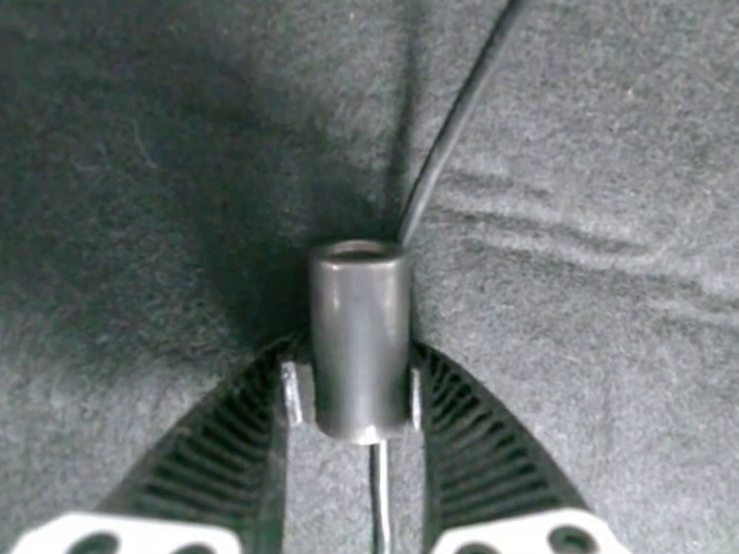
Prompt: Compared with the surface at [491, 381], is the upright dark sleeve at [356, 334] closer to the camera?
A) Yes
B) No
Response: A) Yes

Prompt: Looking at this photo, what's the depth of the surface at [655, 15]?
A) 5 inches
B) 9 inches
Response: A) 5 inches

Prompt: Distance, the upright dark sleeve at [356, 334] to the surface at [578, 242]? A rough figure will do.
Response: 2 inches

Prompt: what is distance of the surface at [578, 242] to the camera
A) 8 inches
B) 5 inches
C) 14 inches
Response: B) 5 inches

Prompt: What's the 3D distance the surface at [326, 425] to the surface at [655, 15]?
A) 24 inches
B) 14 inches
C) 4 inches
D) 8 inches
Response: C) 4 inches

Prompt: Which is the closer of the two, the surface at [326, 425] or the surface at [689, 343]?
A) the surface at [689, 343]
B) the surface at [326, 425]
Response: B) the surface at [326, 425]

